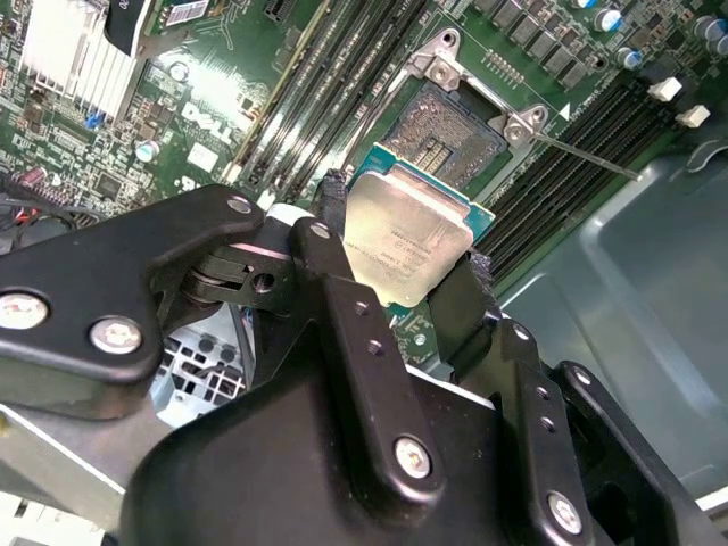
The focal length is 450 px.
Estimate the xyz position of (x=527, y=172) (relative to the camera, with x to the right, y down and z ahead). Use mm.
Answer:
(84, -50, 230)

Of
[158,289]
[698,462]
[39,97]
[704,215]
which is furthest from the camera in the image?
[39,97]

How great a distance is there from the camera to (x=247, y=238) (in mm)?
102

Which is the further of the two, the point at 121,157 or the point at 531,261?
the point at 531,261

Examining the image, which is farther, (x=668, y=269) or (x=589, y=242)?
(x=589, y=242)

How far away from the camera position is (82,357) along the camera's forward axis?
0.182 feet

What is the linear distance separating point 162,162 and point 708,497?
26.1 cm

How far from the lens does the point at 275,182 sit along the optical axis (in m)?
0.230

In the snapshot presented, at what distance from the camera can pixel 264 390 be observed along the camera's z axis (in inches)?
2.72

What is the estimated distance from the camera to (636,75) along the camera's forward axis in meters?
0.199

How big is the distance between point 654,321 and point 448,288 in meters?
0.098

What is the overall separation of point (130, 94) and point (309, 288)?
178mm

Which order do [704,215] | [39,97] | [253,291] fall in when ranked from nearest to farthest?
[253,291] → [704,215] → [39,97]

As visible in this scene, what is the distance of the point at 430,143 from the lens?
22.2 cm

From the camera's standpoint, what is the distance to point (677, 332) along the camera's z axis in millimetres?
173

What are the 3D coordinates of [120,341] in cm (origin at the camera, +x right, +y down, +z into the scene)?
(-3.2, 1.0, 6.0)

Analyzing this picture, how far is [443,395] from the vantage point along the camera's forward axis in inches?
3.46

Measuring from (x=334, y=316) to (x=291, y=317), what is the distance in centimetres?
1.9

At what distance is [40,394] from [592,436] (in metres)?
0.105

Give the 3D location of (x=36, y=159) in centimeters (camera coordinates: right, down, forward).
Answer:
(-17.2, -5.9, 23.7)

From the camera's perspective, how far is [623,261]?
21.4 cm

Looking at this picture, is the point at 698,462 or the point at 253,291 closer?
the point at 253,291

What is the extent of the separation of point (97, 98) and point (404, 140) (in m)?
0.147
